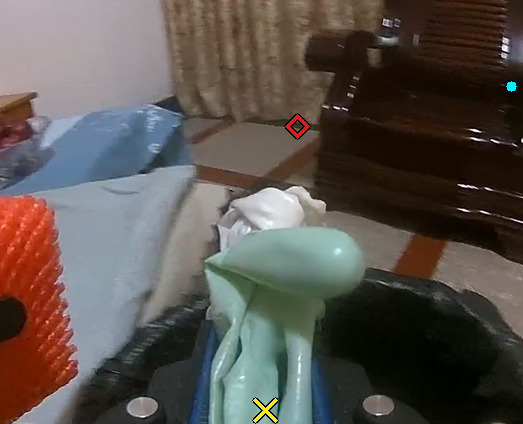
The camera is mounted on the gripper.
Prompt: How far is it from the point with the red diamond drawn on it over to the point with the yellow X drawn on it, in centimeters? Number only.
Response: 226.5

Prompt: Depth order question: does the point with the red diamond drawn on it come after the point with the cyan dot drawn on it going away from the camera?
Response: Yes

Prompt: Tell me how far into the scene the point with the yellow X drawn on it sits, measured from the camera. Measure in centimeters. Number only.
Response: 9.0

